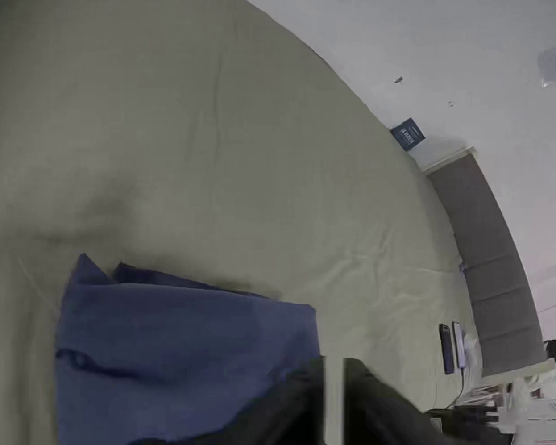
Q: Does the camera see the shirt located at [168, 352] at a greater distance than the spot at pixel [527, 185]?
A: No.
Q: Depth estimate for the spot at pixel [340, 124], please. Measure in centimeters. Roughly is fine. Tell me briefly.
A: The depth of the spot at pixel [340, 124] is 63 cm.
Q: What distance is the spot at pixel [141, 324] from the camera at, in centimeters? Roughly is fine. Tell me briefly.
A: From where the picture was taken, the spot at pixel [141, 324] is about 16 cm away.
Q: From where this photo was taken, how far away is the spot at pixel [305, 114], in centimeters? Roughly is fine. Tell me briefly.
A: The spot at pixel [305, 114] has a depth from the camera of 52 cm.
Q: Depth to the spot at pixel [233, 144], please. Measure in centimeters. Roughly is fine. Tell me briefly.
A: From the lens, the spot at pixel [233, 144] is about 33 cm away.
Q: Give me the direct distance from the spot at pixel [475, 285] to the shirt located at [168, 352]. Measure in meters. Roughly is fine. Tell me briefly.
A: distance from the spot at pixel [475, 285] to the shirt located at [168, 352] is roughly 1.14 m
